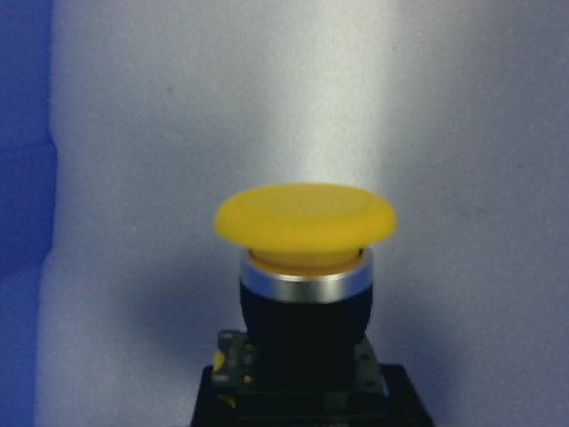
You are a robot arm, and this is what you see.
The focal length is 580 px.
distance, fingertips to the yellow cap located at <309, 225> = 6 centimetres
